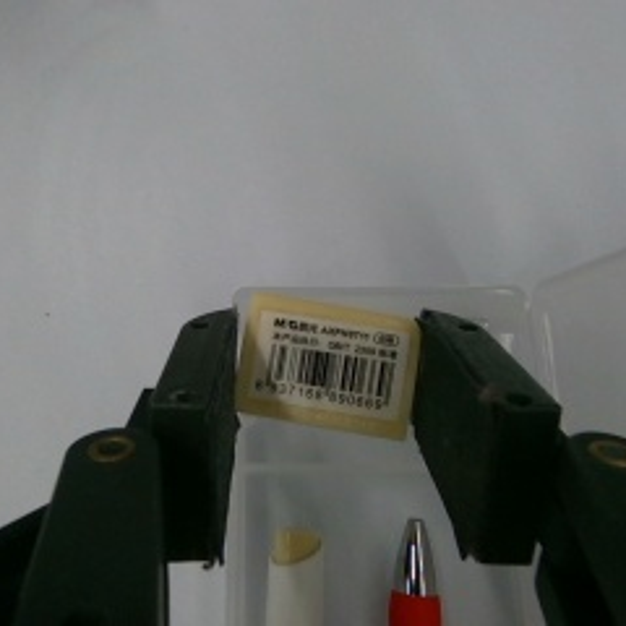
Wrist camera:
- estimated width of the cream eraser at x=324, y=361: 0.7 inches.
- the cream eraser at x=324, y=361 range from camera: 3.4 inches.
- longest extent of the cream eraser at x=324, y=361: 1.1 inches.
